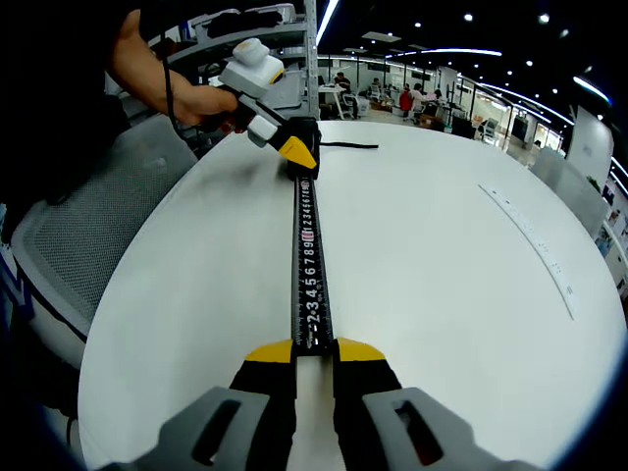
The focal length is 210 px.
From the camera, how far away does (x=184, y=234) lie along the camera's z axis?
0.705 ft

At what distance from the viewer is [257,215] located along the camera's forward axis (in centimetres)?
23.4

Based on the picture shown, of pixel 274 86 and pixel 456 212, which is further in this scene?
pixel 274 86

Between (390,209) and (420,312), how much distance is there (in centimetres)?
13.4

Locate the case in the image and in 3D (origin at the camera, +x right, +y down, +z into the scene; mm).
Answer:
(302, 132), at (-20, -147, 249)

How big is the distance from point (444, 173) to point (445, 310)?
0.296 meters

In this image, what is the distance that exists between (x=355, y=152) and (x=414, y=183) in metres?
0.142

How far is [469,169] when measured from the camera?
0.355 metres

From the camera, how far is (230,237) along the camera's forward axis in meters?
0.207

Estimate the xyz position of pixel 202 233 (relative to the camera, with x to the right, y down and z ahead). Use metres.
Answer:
(-0.134, -0.011, 0.215)

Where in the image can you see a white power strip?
(535, 245)

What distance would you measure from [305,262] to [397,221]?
0.122m

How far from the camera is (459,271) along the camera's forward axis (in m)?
0.167

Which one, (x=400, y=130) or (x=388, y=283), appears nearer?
(x=388, y=283)

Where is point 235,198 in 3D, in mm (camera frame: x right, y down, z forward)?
(-111, -60, 263)

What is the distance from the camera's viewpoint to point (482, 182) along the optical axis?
1.033 feet

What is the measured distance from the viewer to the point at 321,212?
0.766ft

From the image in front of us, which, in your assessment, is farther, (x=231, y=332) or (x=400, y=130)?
(x=400, y=130)

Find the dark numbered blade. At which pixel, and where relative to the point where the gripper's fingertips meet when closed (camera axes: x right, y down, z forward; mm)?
(311, 265), offset (-9, -44, 34)

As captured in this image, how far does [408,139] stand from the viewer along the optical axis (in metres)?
0.471
